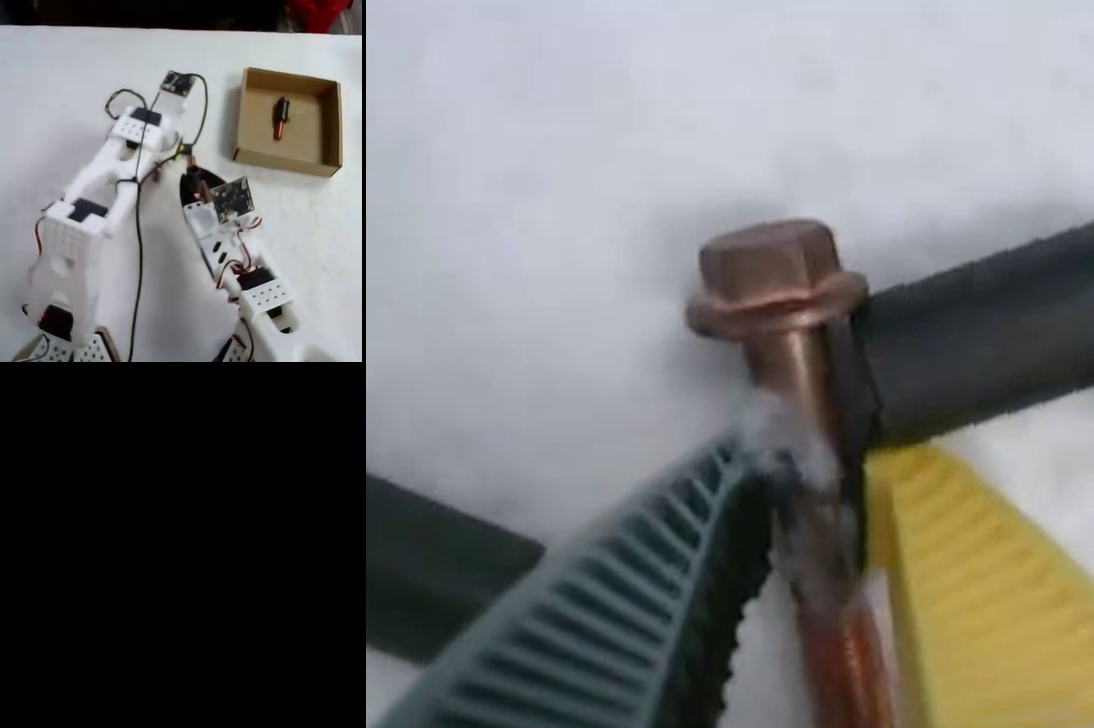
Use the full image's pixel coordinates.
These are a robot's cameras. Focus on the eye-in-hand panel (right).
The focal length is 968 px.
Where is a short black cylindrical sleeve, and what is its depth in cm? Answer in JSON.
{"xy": [1009, 324], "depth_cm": 10.9}
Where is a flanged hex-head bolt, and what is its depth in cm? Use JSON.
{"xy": [774, 283], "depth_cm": 10.5}
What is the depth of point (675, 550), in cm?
10.2
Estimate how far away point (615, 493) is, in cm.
12.9
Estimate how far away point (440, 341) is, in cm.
12.8
